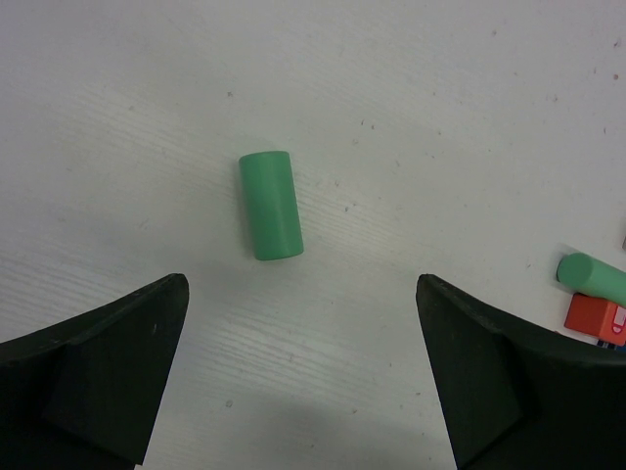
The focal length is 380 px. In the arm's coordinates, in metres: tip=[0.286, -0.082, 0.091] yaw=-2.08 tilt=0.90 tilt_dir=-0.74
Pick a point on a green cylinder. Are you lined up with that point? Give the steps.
Green cylinder: pixel (266, 170)
Spot straight below the gripper: (261, 281)
Gap right in the picture ~ -0.003 m
Gap up in the picture ~ 0.063 m
Picture right, in the arm's axes = (cos(yaw), sin(yaw)) = (cos(-2.08), sin(-2.08)) = (-0.487, -0.873)
Picture up, in the arm's axes = (-sin(yaw), cos(yaw)) = (0.873, -0.487)
Move = gap right * picture right + gap up * picture up = -0.003 * (-0.487, -0.873) + 0.063 * (0.873, -0.487) = (0.056, -0.028) m
Goal = tip + move = (0.286, -0.082) + (0.056, -0.028) = (0.342, -0.110) m
Distance to move = sqrt(0.056**2 + (-0.028)**2) = 0.063 m
Lined up (within 0.02 m)? 0.063 >= 0.02, so no
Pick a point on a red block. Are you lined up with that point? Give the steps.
Red block: pixel (597, 317)
Spot straight below the gripper: (261, 281)
Gap right in the picture ~ 0.266 m
Gap up in the picture ~ -0.033 m
Picture right, in the arm's axes = (cos(yaw), sin(yaw)) = (cos(-2.08), sin(-2.08)) = (-0.487, -0.873)
Picture up, in the arm's axes = (-sin(yaw), cos(yaw)) = (0.873, -0.487)
Move = gap right * picture right + gap up * picture up = 0.266 * (-0.487, -0.873) + (-0.033) * (0.873, -0.487) = (-0.158, -0.216) m
Goal = tip + move = (0.286, -0.082) + (-0.158, -0.216) = (0.128, -0.298) m
Distance to move = sqrt((-0.158)**2 + (-0.216)**2) = 0.268 m
Lined up (within 0.02 m)? 0.268 >= 0.02, so no
